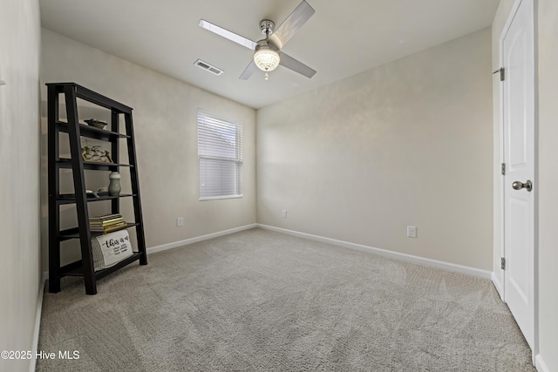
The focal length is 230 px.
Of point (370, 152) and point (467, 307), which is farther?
point (370, 152)

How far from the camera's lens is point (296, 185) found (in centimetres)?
393

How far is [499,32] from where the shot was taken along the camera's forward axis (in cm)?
194

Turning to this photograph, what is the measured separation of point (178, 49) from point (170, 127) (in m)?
1.07

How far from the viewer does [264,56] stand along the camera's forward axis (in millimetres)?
1985

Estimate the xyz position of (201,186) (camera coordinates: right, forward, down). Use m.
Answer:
(-1.26, 3.76, 0.00)

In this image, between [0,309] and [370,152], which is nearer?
[0,309]

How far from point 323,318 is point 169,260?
202 centimetres

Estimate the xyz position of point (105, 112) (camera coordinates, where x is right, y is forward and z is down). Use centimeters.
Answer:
(-200, 266, -84)

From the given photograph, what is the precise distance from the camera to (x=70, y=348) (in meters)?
1.34

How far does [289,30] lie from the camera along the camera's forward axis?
6.11 ft

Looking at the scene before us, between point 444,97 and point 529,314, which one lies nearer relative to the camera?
point 529,314

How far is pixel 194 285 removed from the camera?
2.16m

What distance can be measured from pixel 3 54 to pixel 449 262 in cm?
346

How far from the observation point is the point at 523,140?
59.0 inches

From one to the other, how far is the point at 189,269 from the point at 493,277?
3.01 meters

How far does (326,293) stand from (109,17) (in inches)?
123

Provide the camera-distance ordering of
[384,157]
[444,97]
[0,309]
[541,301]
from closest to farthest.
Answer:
[0,309]
[541,301]
[444,97]
[384,157]

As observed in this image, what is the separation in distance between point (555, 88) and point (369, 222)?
221 centimetres

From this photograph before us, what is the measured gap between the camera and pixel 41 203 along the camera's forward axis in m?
2.17

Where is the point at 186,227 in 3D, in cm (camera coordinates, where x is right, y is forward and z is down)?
(-140, 348, 63)

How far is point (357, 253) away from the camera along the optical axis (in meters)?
3.07

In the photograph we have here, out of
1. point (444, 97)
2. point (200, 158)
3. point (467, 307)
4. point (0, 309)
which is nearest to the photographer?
point (0, 309)
